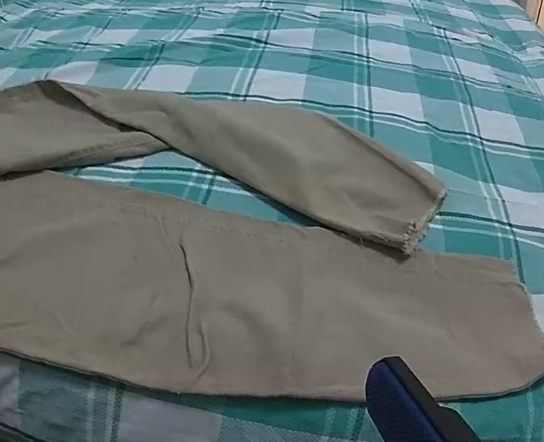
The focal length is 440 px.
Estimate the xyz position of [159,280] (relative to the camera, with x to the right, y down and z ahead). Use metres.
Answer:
(-0.098, 0.053, 0.371)

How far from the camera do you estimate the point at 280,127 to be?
0.524 m

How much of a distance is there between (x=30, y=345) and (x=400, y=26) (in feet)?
2.842

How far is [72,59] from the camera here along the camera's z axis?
70.3cm

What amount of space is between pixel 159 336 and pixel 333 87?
1.551 ft

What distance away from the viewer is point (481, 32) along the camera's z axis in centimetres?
85.5

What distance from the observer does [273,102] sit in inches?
23.95

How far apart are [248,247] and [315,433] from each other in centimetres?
18.5

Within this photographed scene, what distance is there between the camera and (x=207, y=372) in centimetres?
30.2

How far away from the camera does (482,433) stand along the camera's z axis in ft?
0.935

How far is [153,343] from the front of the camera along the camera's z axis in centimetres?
31.6

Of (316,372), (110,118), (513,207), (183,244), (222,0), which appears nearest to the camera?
(316,372)

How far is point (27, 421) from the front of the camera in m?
0.306

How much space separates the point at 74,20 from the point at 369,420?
95.7 cm

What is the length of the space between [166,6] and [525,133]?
785 mm

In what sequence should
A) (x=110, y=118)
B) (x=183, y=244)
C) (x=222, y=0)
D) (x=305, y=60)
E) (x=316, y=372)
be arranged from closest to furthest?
1. (x=316, y=372)
2. (x=183, y=244)
3. (x=110, y=118)
4. (x=305, y=60)
5. (x=222, y=0)

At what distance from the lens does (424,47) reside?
765 mm

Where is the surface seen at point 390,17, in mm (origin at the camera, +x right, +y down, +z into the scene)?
(276, -436, 859)

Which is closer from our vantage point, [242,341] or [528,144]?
[242,341]

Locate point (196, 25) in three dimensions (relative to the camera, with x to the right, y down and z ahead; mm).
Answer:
(-136, -392, 802)

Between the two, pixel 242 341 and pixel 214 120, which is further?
pixel 214 120

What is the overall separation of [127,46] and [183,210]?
448mm

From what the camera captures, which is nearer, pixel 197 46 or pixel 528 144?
pixel 528 144
